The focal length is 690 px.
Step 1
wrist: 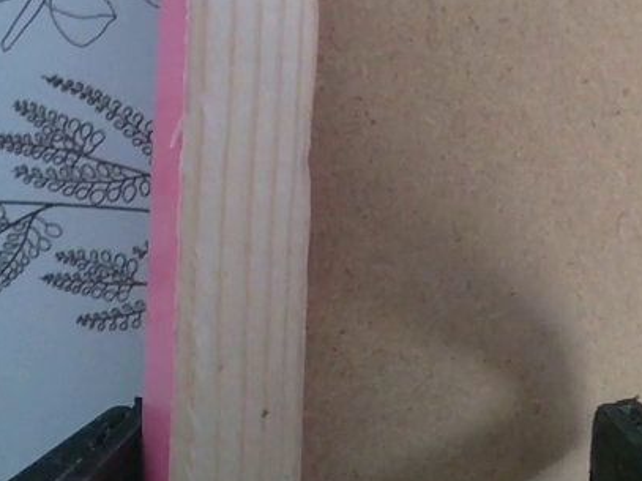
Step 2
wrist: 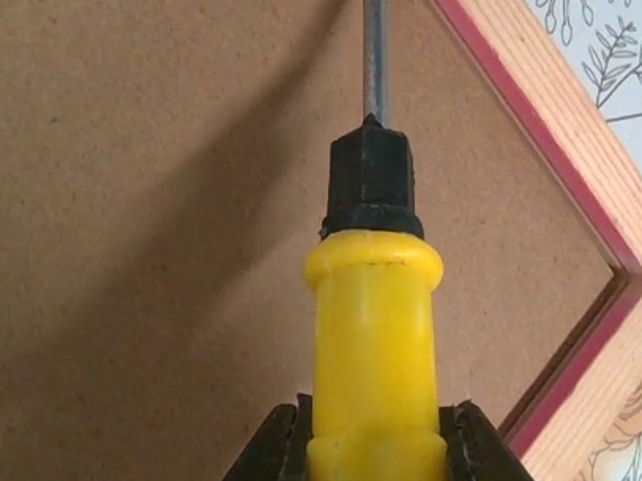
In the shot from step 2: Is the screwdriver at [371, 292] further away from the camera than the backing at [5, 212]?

No.

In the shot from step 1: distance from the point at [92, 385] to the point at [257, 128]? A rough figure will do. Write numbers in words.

Two inches.

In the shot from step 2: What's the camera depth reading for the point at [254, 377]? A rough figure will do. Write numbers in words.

Five inches.

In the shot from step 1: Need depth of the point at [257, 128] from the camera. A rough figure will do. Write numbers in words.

Three inches.

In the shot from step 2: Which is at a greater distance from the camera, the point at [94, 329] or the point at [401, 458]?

The point at [94, 329].

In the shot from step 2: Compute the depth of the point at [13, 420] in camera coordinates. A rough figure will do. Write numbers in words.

Four inches.

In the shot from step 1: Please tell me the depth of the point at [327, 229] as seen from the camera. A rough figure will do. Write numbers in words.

Four inches.

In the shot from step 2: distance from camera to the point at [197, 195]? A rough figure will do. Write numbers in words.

Five inches.

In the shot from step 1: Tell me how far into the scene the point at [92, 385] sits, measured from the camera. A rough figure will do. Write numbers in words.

Four inches.

